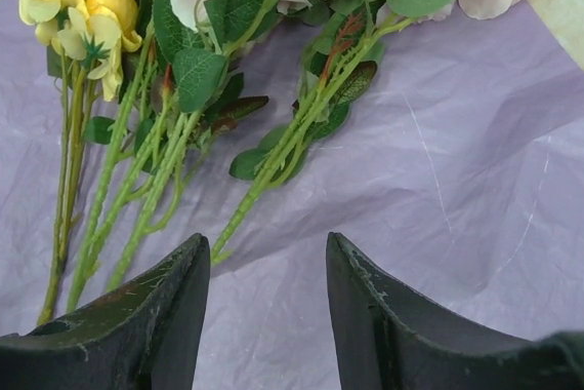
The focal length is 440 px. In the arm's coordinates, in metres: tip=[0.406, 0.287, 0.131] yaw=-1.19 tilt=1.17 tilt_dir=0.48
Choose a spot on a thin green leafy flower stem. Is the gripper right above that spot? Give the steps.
Thin green leafy flower stem: at (313, 105)
Where the gripper would land: (312, 271)
Error right in the picture ≈ 0.006 m
Error up in the picture ≈ 0.089 m
Picture right, in the arm's axes = (cos(yaw), sin(yaw)) = (cos(-1.19), sin(-1.19)) = (0.372, -0.928)
Picture up, in the arm's axes = (-sin(yaw), cos(yaw)) = (0.928, 0.372)
Move = error right × picture right + error up × picture up = 0.006 × (0.372, -0.928) + 0.089 × (0.928, 0.372) = (0.085, 0.028) m
Target = tip + move = (0.406, 0.287) + (0.085, 0.028) = (0.491, 0.315) m
Distance to move = √(0.085² + 0.028²) = 0.089 m
Lined up (within 0.02 m)? 0.089 ≥ 0.02, so no
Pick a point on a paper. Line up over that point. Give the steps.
Paper: at (485, 177)
Where the gripper would land: (312, 271)
Error right in the picture ≈ 0.097 m
Error up in the picture ≈ 0.049 m
Picture right, in the arm's axes = (cos(yaw), sin(yaw)) = (cos(-1.19), sin(-1.19)) = (0.372, -0.928)
Picture up, in the arm's axes = (-sin(yaw), cos(yaw)) = (0.928, 0.372)
Move = error right × picture right + error up × picture up = 0.097 × (0.372, -0.928) + 0.049 × (0.928, 0.372) = (0.082, -0.072) m
Target = tip + move = (0.406, 0.287) + (0.082, -0.072) = (0.488, 0.215) m
Distance to move = √(0.082² + (-0.072)²) = 0.109 m
Lined up before moving (within 0.02 m)? 0.109 ≥ 0.02, so no
